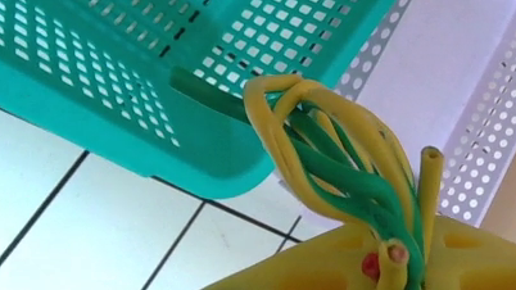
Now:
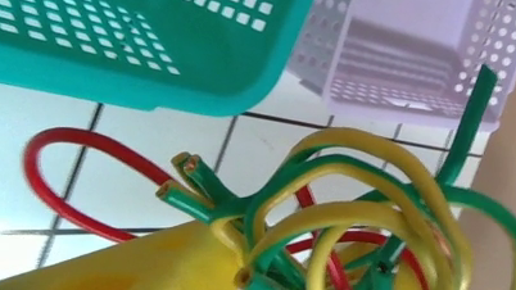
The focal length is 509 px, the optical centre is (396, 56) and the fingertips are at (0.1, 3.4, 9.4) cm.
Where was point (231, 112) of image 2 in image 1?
[215, 196]
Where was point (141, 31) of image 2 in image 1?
[150, 98]
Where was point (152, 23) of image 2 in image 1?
[158, 92]
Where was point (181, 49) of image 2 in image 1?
[183, 123]
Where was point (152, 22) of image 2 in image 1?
[158, 91]
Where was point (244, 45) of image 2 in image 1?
[245, 134]
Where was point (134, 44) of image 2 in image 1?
[144, 109]
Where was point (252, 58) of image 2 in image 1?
[250, 147]
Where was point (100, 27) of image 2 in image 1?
[117, 86]
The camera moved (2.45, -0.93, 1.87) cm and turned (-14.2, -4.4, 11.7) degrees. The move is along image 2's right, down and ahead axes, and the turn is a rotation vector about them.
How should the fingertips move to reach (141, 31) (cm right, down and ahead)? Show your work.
In image 1: (150, 98)
Lens distortion: small
With the camera's turn undone = (150, 98) rotated by (14.2, 4.4, -11.7) degrees = (197, 16)
Shift in x = 197 − 141 = 56 px
Pixels from centre = 197 − 396 = -199 px
Depth = (focal length × move right − pixels from centre × move ahead) / shift = (509 × 2.45 − (-199) × 1.87) / 56 = (1247.05 − (-372.13)) / 56 = 1619.18 / 56 = 28.9 cm
Right of the camera = (x − centre x) × depth / focal length = (141 − 396) × 28.9 / 509 = -14.5 cm
Down from the camera = (y − centre y) × depth / focal length = (31 − 56) × 28.9 / 509 = -1.4 cm
Offset = (right, down, depth) − fingertips = (-14.5, -1.4, 28.9) − (0.1, 3.4, 9.4) = (-14.6, -4.8, 19.5) cm
Would the fingertips close on that exact spot? no
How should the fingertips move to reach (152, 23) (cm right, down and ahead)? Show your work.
In image 1: (158, 92)
Lens distortion: small
With the camera's turn undone = (158, 92) rotated by (14.2, 4.4, -11.7) degrees = (203, 9)
Shift in x = 203 − 152 = 51 px
Pixels from centre = 203 − 396 = -193 px
Depth = (focal length × move right − pixels from centre × move ahead) / shift = (509 × 2.45 − (-193) × 1.87) / 51 = (1247.05 − (-360.91)) / 51 = 1607.96 / 51 = 31.5 cm
Right of the camera ≈ -15.3 cm
Down from the camera ≈ -2.1 cm
Offset = (right, down, depth) − fingertips = (-15.3, -2.1, 31.5) − (0.1, 3.4, 9.4) = (-15.4, -5.5, 22.1) cm
Would the fingertips close on that exact spot? no
